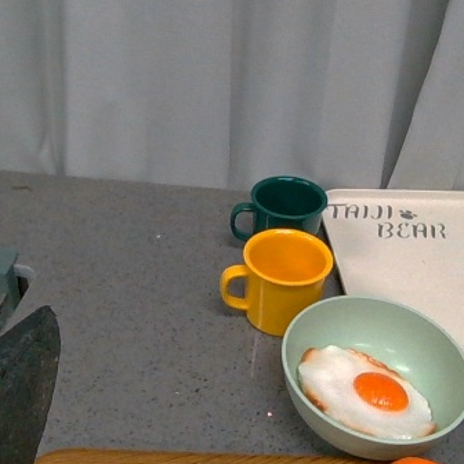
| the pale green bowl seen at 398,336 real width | 13.4 cm |
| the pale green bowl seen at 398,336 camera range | 43.8 cm |
